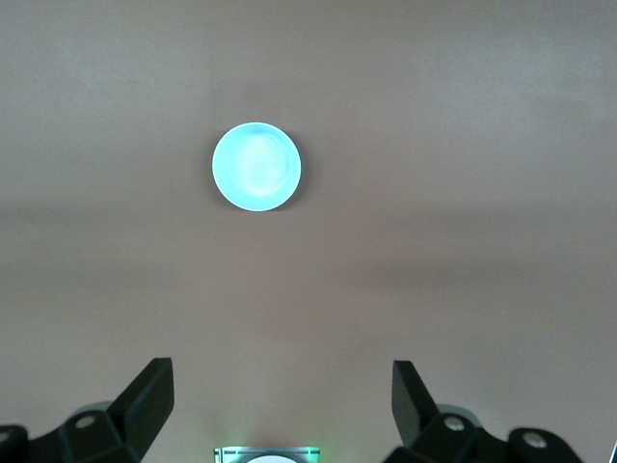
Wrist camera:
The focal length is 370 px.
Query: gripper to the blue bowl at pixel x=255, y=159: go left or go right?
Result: Left
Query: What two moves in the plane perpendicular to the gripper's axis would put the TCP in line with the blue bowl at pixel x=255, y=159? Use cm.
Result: 6.5 cm left; 12.1 cm up
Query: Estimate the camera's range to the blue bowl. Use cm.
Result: 54.3 cm
